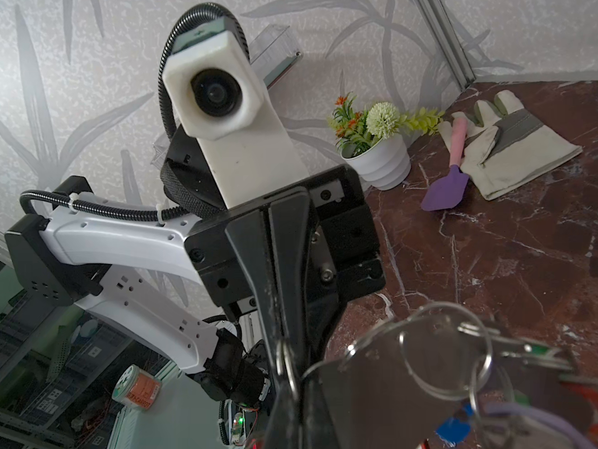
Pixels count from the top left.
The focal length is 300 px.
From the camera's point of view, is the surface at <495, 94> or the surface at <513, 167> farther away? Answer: The surface at <495, 94>
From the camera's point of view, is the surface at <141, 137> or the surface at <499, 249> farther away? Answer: The surface at <141, 137>
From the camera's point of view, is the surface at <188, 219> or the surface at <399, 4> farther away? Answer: The surface at <399, 4>
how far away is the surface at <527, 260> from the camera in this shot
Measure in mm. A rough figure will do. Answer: About 394 millimetres
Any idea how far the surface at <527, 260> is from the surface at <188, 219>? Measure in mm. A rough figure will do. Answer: About 414 millimetres
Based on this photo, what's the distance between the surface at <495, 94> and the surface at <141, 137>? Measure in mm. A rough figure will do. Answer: About 759 millimetres
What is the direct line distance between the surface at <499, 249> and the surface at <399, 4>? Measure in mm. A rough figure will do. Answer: About 568 millimetres
